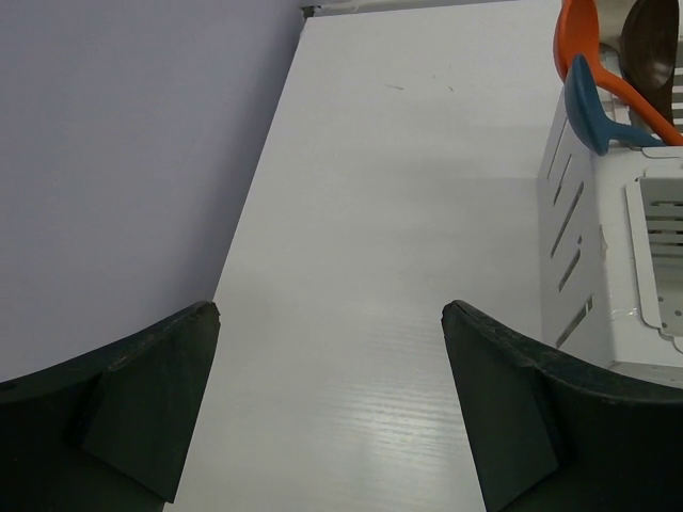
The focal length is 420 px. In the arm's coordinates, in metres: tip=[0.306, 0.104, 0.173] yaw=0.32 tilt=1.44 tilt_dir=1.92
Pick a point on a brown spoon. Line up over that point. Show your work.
Brown spoon: pixel (648, 45)
Going straight down, the gripper lands at: (386, 405)
Gap right in the image ≈ 0.157 m
Gap up in the image ≈ 0.133 m
Image right, in the arm's axes = (cos(yaw), sin(yaw)) = (cos(0.32), sin(0.32)) = (0.949, 0.315)
Image up, in the arm's axes = (-sin(yaw), cos(yaw)) = (-0.315, 0.949)
Move = gap right × image right + gap up × image up = 0.157 × (0.949, 0.315) + 0.133 × (-0.315, 0.949) = (0.107, 0.176) m
New position = tip + move = (0.306, 0.104) + (0.107, 0.176) = (0.413, 0.280) m
Length of the move = √(0.107² + 0.176²) = 0.206 m
Lined up before moving (within 0.02 m)? 0.206 ≥ 0.02, so no
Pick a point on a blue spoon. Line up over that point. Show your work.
Blue spoon: pixel (593, 128)
Going straight down, the gripper lands at: (386, 405)
Gap right in the image ≈ 0.106 m
Gap up in the image ≈ 0.061 m
Image right, in the arm's axes = (cos(yaw), sin(yaw)) = (cos(0.32), sin(0.32)) = (0.949, 0.315)
Image up, in the arm's axes = (-sin(yaw), cos(yaw)) = (-0.315, 0.949)
Move = gap right × image right + gap up × image up = 0.106 × (0.949, 0.315) + 0.061 × (-0.315, 0.949) = (0.081, 0.091) m
New position = tip + move = (0.306, 0.104) + (0.081, 0.091) = (0.387, 0.195) m
Length of the move = √(0.081² + 0.091²) = 0.122 m
Lined up before moving (within 0.02 m)? 0.122 ≥ 0.02, so no
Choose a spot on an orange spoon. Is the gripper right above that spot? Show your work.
Orange spoon: pixel (577, 37)
Going straight down, the gripper lands at: (386, 405)
Gap right in the image ≈ 0.110 m
Gap up in the image ≈ 0.105 m
Image right, in the arm's axes = (cos(yaw), sin(yaw)) = (cos(0.32), sin(0.32)) = (0.949, 0.315)
Image up, in the arm's axes = (-sin(yaw), cos(yaw)) = (-0.315, 0.949)
Move = gap right × image right + gap up × image up = 0.110 × (0.949, 0.315) + 0.105 × (-0.315, 0.949) = (0.071, 0.134) m
New position = tip + move = (0.306, 0.104) + (0.071, 0.134) = (0.377, 0.238) m
Length of the move = √(0.071² + 0.134²) = 0.152 m
Lined up (within 0.02 m)? 0.152 ≥ 0.02, so no
